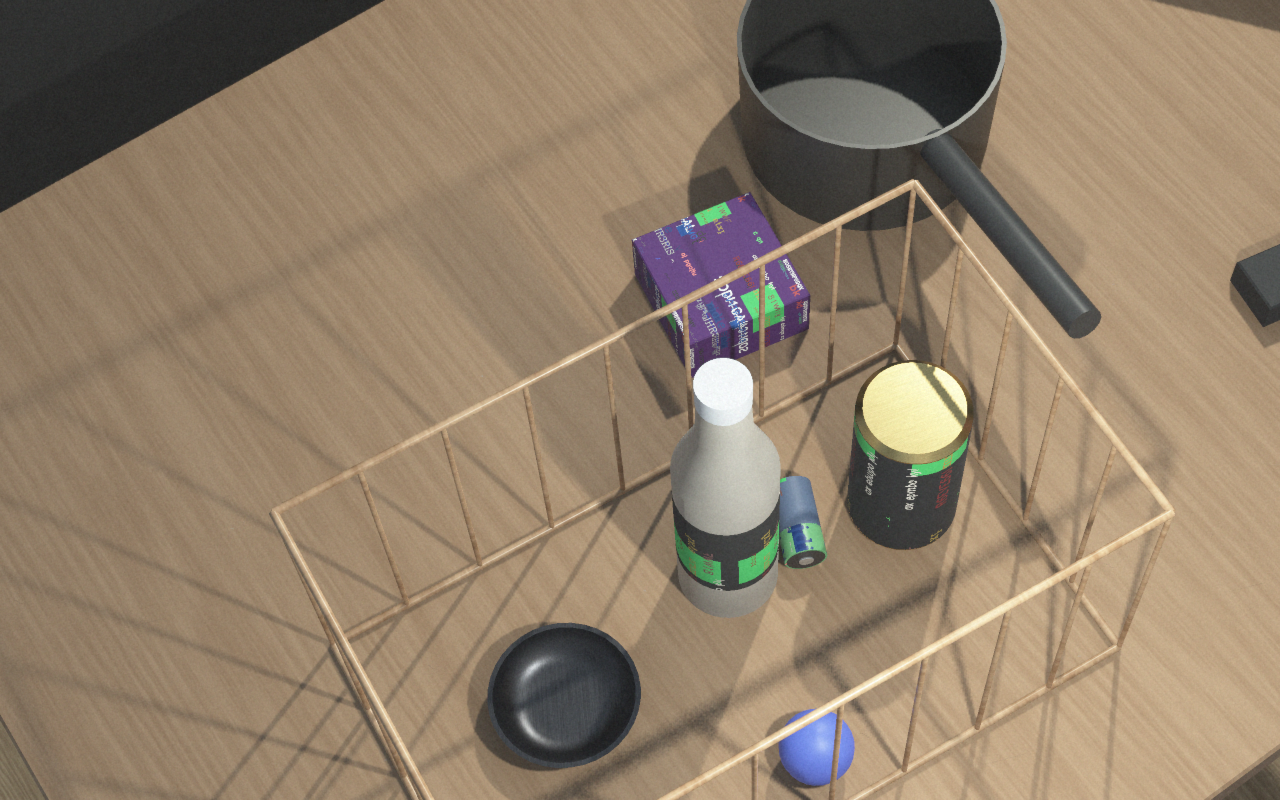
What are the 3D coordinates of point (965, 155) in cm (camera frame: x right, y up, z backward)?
(19.8, 14.9, -129.2)

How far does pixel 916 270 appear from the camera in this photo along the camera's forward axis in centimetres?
136.7

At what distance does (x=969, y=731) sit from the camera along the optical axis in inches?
47.66

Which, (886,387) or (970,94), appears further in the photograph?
(970,94)

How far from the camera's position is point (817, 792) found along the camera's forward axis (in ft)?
3.948

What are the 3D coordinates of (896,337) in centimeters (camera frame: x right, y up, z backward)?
(16.1, 3.9, -132.7)

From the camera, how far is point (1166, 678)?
1226mm

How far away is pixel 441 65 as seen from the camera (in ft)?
4.808

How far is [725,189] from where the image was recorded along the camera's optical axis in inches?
55.30

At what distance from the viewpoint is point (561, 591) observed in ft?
4.169

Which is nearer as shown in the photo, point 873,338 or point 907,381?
point 907,381

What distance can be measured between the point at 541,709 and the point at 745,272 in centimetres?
28.4

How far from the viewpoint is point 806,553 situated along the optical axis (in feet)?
4.104

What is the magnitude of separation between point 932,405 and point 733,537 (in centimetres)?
13.5

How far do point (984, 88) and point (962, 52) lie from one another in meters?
0.034

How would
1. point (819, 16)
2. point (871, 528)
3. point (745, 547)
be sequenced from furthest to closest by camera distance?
point (819, 16) → point (871, 528) → point (745, 547)

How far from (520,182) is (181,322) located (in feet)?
0.790
